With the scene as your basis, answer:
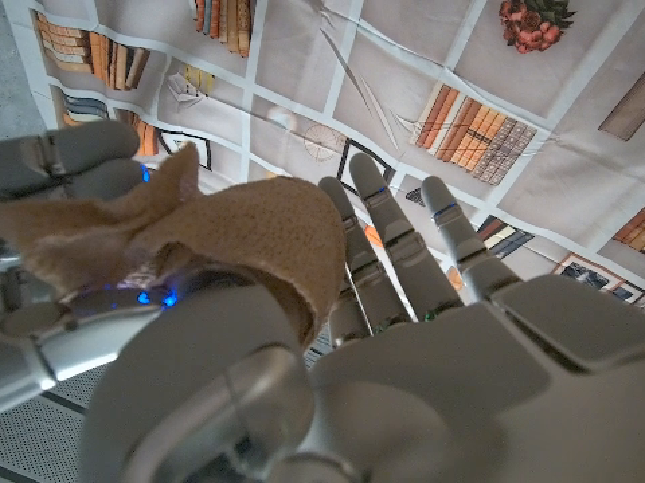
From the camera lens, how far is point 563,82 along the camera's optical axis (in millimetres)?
424

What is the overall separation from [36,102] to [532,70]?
1.082 meters

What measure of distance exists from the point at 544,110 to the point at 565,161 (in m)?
0.092

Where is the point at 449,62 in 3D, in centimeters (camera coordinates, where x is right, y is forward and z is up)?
(20.3, 46.2, 26.1)

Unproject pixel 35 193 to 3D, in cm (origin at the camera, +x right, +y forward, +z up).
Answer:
(-10.2, 11.9, 1.5)

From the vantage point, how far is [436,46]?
0.456m

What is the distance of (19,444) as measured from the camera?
104.1cm

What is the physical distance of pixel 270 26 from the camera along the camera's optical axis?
1.710 ft

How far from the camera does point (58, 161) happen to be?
4.43 inches

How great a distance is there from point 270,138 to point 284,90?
0.307 feet

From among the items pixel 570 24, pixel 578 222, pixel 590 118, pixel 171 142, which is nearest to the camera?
pixel 570 24

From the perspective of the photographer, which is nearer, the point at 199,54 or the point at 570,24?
the point at 570,24

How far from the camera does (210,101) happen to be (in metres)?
0.614

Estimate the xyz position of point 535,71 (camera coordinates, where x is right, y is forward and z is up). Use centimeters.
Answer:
(32.6, 43.1, 23.8)

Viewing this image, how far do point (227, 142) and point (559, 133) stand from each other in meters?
0.630

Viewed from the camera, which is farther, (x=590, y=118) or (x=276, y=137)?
(x=276, y=137)

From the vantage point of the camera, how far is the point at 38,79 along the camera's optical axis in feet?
2.537

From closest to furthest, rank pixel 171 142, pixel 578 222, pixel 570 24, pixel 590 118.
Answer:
pixel 570 24 → pixel 590 118 → pixel 578 222 → pixel 171 142

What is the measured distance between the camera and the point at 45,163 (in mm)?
114

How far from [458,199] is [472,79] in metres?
0.197

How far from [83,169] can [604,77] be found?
609mm

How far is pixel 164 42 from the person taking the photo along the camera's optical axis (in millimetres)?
616

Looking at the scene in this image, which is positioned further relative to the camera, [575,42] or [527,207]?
[527,207]
